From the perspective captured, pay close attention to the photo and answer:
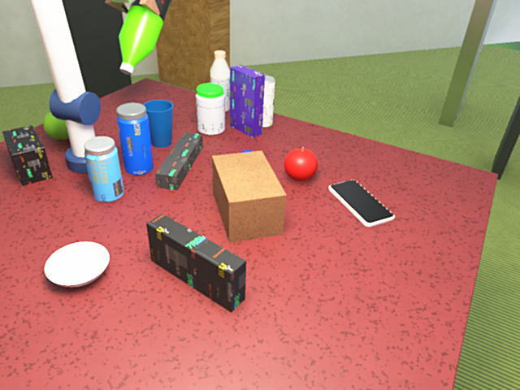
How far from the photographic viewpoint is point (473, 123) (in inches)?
121.00

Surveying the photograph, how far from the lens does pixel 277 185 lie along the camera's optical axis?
32.47 inches

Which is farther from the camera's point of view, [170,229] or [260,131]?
[260,131]

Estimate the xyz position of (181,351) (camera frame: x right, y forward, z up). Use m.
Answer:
(-0.114, 0.637, -0.227)

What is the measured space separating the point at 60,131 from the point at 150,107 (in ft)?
0.75

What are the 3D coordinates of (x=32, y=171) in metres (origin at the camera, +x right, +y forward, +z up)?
(-0.492, 0.949, 0.052)

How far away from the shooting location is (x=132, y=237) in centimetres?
83.3

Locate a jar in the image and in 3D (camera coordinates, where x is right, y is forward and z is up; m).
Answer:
(103,168), at (-0.308, 0.866, 0.052)

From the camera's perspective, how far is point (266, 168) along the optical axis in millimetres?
872

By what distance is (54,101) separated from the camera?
92.5 centimetres

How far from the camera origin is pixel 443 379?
2.028 ft

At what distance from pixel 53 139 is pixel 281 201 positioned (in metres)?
0.67

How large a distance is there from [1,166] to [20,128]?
0.330 ft

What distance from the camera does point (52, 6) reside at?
0.80 meters

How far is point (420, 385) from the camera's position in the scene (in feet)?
2.00

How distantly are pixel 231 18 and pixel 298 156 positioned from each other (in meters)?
2.94

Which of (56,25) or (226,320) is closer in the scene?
(226,320)

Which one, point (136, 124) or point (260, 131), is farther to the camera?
point (260, 131)
